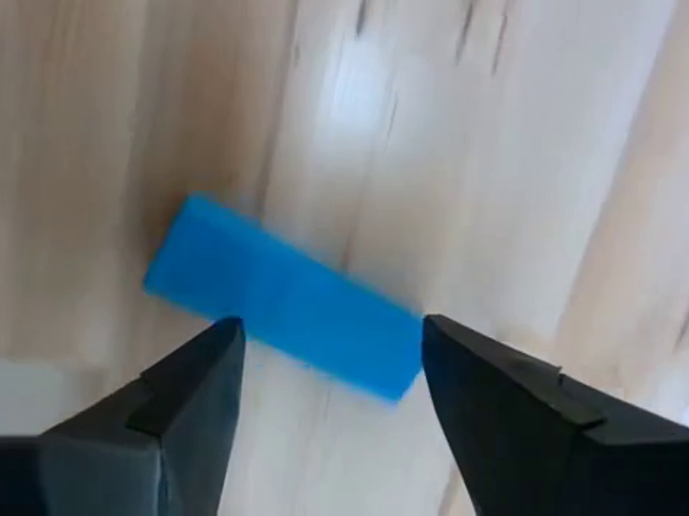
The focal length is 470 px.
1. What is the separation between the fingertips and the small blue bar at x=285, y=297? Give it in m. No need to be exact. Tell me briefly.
0.02 metres in a straight line.
